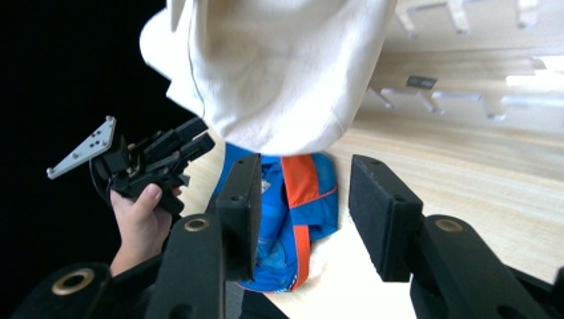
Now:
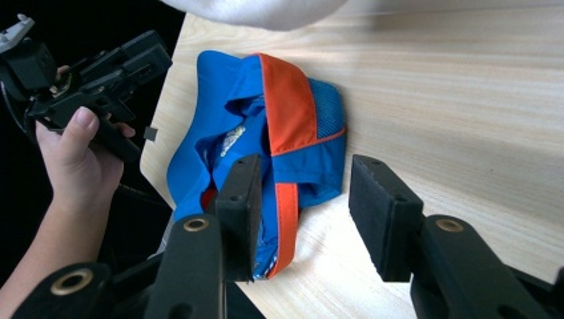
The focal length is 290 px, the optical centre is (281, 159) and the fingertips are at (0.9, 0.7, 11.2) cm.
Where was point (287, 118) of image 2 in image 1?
[298, 182]
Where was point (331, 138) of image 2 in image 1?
[328, 194]
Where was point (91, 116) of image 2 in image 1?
[157, 190]
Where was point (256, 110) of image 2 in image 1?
[274, 171]
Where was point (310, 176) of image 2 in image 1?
[316, 219]
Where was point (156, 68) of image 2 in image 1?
[203, 150]
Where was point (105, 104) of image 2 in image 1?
[167, 180]
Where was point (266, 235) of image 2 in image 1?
[288, 260]
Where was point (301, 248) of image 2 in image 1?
[313, 268]
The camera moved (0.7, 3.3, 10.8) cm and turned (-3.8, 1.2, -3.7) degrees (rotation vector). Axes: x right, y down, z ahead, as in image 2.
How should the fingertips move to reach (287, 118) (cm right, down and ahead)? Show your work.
Match in image 1: (298, 182)
Lens distortion: small
Corrected for the turn = (298, 182) rotated by (3.8, -1.2, 3.7) degrees = (291, 164)
Parallax in y = 164 - 118 = 46 px
Pixels from centre = 164 - 159 = 5 px
Depth = (focal length · move down - pixels from centre · move ahead) / parallax = (290 · 3.3 - 5 · 10.8) / 46 = (957 - 54) / 46 = 903 / 46 = 19.6 cm
Right of the camera = (x - centre x) · depth / focal length = (287 - 281) · 19.6 / 290 = 0.4 cm
Down from the camera = (y - centre y) · depth / focal length = (118 - 159) · 19.6 / 290 = -2.8 cm
Offset = (right, down, depth) - fingertips = (0.4, -2.8, 19.6) - (0.9, 0.7, 11.2) = (-0.5, -3.5, 8.4) cm
Is that point where the fingertips would close? no
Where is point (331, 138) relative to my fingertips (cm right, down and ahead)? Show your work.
Match in image 1: (328, 194)
Lens distortion: small
Corrected for the turn = (328, 194) rotated by (3.8, -1.2, 3.7) degrees = (320, 177)
Parallax in y = 177 - 138 = 39 px
Pixels from centre = 177 - 159 = 18 px
Depth = (focal length · move down - pixels from centre · move ahead) / parallax = (290 · 3.3 - 18 · 10.8) / 39 = (957 - 194.4) / 39 = 762.6 / 39 = 19.6 cm
Right of the camera = (x - centre x) · depth / focal length = (331 - 281) · 19.6 / 290 = 3.4 cm
Down from the camera = (y - centre y) · depth / focal length = (138 - 159) · 19.6 / 290 = -1.4 cm
Offset = (right, down, depth) - fingertips = (3.4, -1.4, 19.6) - (0.9, 0.7, 11.2) = (2.5, -2.1, 8.4) cm
Is that point where the fingertips would close? no
